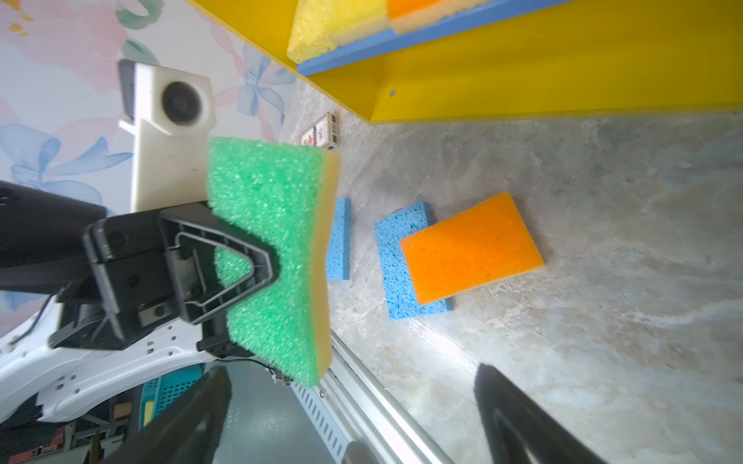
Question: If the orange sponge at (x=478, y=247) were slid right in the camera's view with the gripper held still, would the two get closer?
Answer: no

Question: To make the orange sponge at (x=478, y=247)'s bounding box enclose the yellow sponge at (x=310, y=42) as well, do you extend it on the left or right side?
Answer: left

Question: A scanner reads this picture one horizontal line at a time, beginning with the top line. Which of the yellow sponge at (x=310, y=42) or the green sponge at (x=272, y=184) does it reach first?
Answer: the yellow sponge

